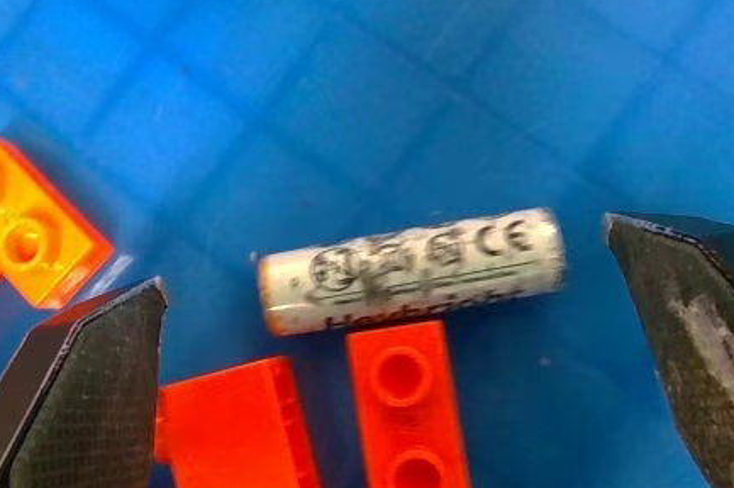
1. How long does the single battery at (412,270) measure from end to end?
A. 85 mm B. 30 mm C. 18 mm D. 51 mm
D
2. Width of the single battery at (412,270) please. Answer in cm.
1.5 cm.
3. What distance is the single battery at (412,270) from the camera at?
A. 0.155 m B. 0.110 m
B
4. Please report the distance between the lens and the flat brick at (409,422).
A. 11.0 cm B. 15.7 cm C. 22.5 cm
A
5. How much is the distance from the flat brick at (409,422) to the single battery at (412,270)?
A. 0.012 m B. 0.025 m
B
